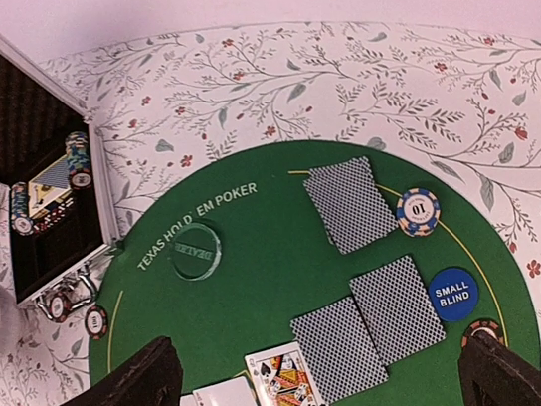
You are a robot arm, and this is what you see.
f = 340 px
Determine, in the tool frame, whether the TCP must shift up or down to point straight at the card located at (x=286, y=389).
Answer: down
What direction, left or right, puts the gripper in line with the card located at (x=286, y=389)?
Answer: left
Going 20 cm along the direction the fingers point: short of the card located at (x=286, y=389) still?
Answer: no
